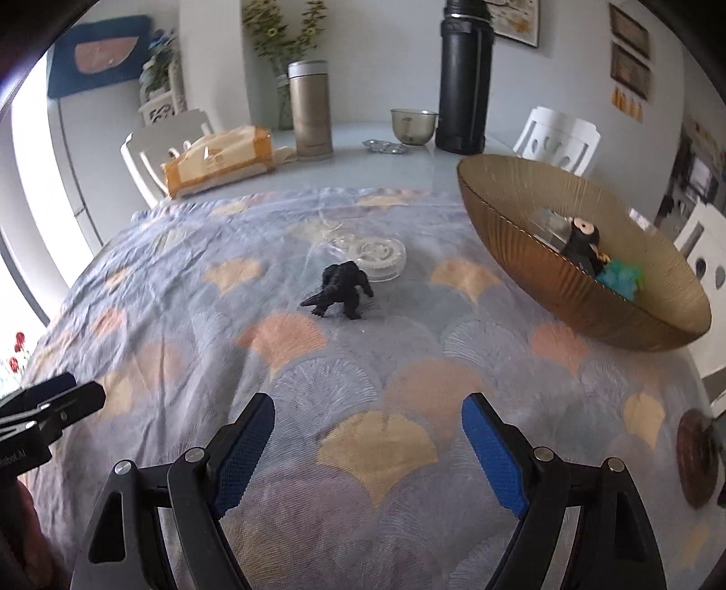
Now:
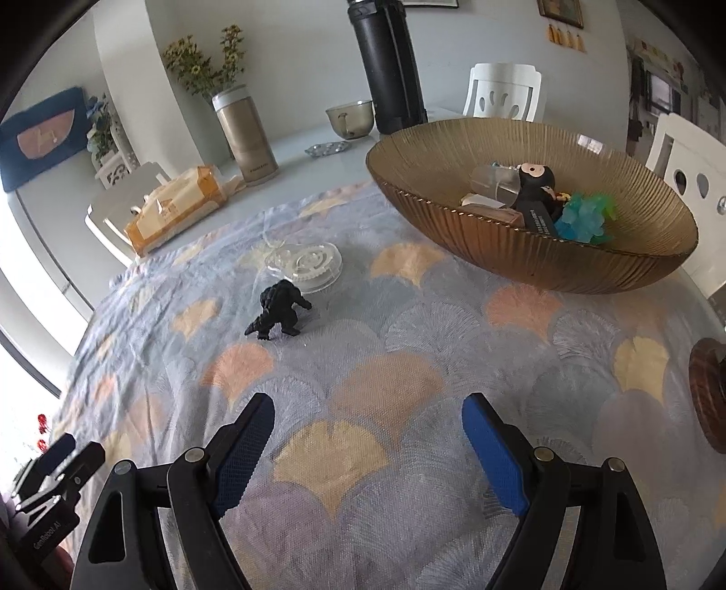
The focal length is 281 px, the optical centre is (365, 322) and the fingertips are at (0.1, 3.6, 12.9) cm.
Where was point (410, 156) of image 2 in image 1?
[483, 179]
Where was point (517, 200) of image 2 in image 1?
[565, 249]
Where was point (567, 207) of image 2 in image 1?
[609, 269]
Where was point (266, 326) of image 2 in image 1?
[327, 302]
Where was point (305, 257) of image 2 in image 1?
[370, 245]
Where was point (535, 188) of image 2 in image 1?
[583, 243]
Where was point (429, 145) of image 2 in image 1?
[498, 175]
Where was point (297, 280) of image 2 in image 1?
[361, 265]
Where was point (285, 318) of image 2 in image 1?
[350, 299]
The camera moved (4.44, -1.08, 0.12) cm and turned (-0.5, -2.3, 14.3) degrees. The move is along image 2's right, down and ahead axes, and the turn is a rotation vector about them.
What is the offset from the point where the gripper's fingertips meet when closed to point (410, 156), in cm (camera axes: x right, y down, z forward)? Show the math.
In image 1: (483, 179)
Lens distortion: too large to triangulate
Depth by eye ≈ 22.1 cm
Right of the camera ≈ 4.1 cm
Down from the camera ≈ -15.2 cm
Offset = (right, down, depth) - fingertips = (4.1, -15.2, 22.1) - (0.1, 3.6, 12.9) = (4.0, -18.8, 9.2) cm
Would closing now pinch that exact spot? no
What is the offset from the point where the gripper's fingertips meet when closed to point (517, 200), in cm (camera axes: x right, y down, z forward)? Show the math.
In image 1: (565, 249)
Lens distortion: too large to triangulate
Depth by eye ≈ 19.5 cm
Right of the camera ≈ 12.8 cm
Down from the camera ≈ -10.3 cm
Offset = (right, down, depth) - fingertips = (12.8, -10.3, 19.5) - (0.1, 3.6, 12.9) = (12.7, -13.9, 6.6) cm
Would closing now pinch that exact spot? no
